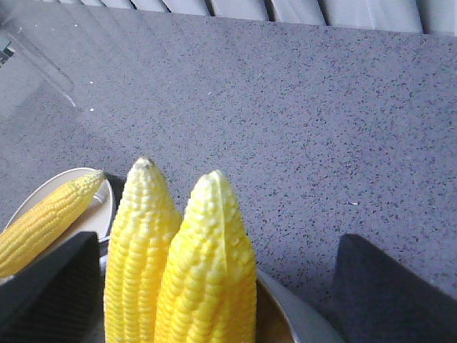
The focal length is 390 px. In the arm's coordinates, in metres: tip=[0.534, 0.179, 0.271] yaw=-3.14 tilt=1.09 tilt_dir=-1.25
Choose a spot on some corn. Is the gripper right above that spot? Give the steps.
Corn: pixel (19, 245)
Going straight down, the gripper lands at: (304, 320)
Offset right in the image ≈ -0.357 m
Offset up in the image ≈ 0.145 m
Image right, in the arm's axes = (cos(yaw), sin(yaw)) = (cos(-3.14), sin(-3.14)) = (-1.000, -0.002)
Image up, in the arm's axes = (-sin(yaw), cos(yaw)) = (0.002, -1.000)
Move = offset right × image right + offset up × image up = -0.357 × (-1.000, -0.002) + 0.145 × (0.002, -1.000) = (0.357, -0.144) m
Target = tip + move = (0.534, 0.179) + (0.357, -0.144) = (0.891, 0.035) m
Distance to move = √(0.357² + (-0.144)²) = 0.385 m
Lined up (within 0.02 m)? 0.385 ≥ 0.02, so no
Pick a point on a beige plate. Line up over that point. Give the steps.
Beige plate: pixel (96, 219)
Going straight down, the gripper lands at: (304, 320)
Offset right in the image ≈ -0.277 m
Offset up in the image ≈ 0.172 m
Image right, in the arm's axes = (cos(yaw), sin(yaw)) = (cos(-3.14), sin(-3.14)) = (-1.000, -0.002)
Image up, in the arm's axes = (-sin(yaw), cos(yaw)) = (0.002, -1.000)
Move = offset right × image right + offset up × image up = -0.277 × (-1.000, -0.002) + 0.172 × (0.002, -1.000) = (0.277, -0.171) m
Target = tip + move = (0.534, 0.179) + (0.277, -0.171) = (0.811, 0.008) m
Distance to move = √(0.277² + (-0.171)²) = 0.326 m
Lined up already (within 0.02 m)? 0.326 ≥ 0.02, so no
